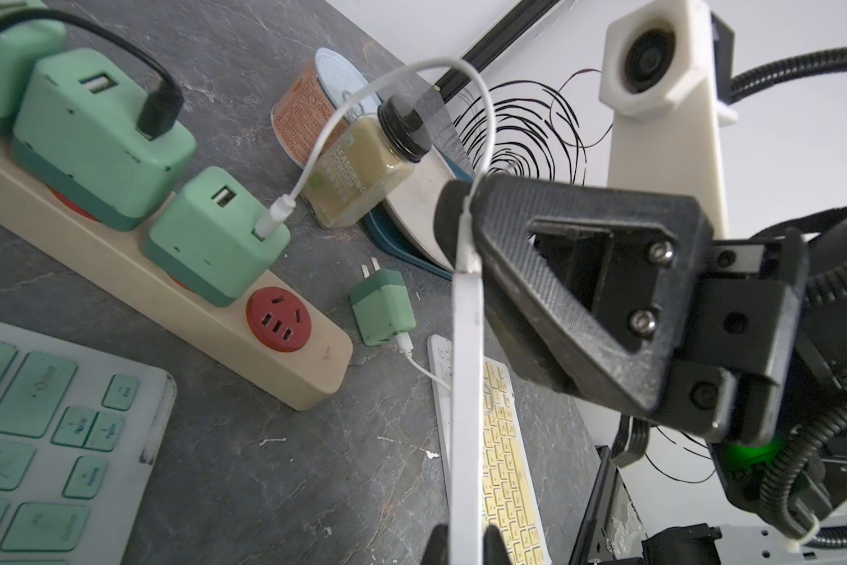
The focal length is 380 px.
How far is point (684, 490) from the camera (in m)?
0.664
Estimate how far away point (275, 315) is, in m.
0.206
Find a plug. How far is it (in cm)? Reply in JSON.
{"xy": [202, 244], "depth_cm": 15.6}
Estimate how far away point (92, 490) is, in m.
0.142
